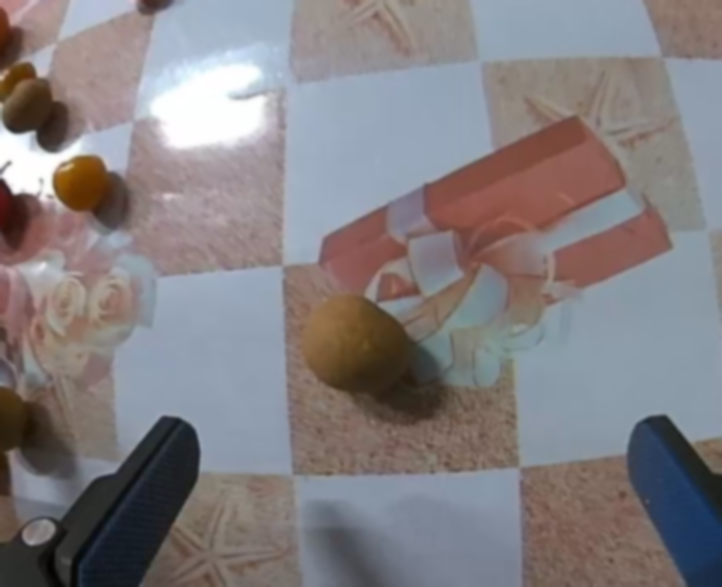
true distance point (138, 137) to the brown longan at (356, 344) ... 123 millimetres
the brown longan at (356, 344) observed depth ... 124 millimetres
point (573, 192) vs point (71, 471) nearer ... point (573, 192)
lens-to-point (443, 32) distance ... 157 millimetres
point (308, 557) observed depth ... 140 millimetres
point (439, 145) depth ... 151 millimetres
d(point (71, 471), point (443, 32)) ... 208 millimetres
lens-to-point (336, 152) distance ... 158 millimetres
